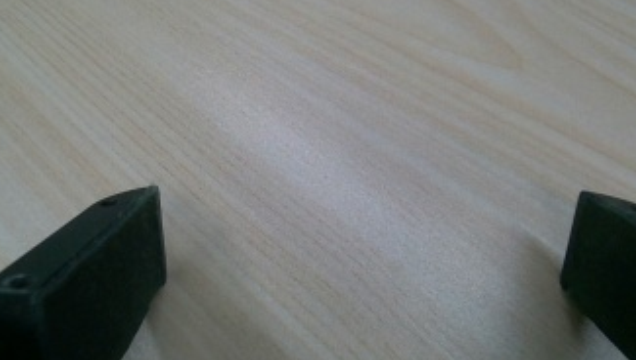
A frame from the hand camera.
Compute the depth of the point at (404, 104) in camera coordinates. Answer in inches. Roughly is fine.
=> 5 inches.
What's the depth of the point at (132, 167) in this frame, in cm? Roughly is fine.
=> 11 centimetres.
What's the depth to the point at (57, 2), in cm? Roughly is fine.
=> 14 centimetres.
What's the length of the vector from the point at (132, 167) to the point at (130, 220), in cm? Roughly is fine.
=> 5 centimetres.
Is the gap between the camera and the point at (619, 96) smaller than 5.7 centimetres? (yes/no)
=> No.
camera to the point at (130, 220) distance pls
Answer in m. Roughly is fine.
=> 0.07 metres.
